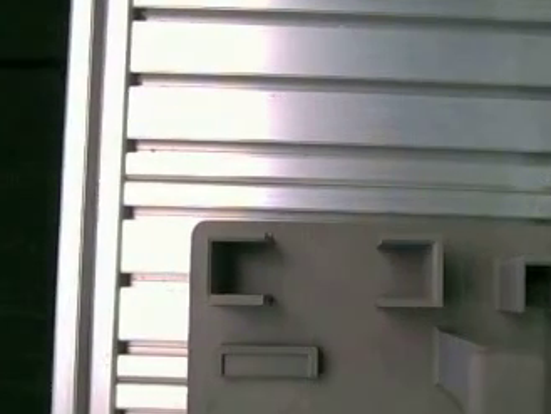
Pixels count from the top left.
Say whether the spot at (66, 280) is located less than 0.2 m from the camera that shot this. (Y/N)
N

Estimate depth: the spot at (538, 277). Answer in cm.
Approximately 36 cm

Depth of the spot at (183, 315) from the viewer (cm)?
Approximately 39 cm

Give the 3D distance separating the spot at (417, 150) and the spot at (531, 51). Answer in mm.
Approximately 91 mm

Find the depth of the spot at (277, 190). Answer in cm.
Approximately 40 cm

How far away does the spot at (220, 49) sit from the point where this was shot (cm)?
Approximately 41 cm

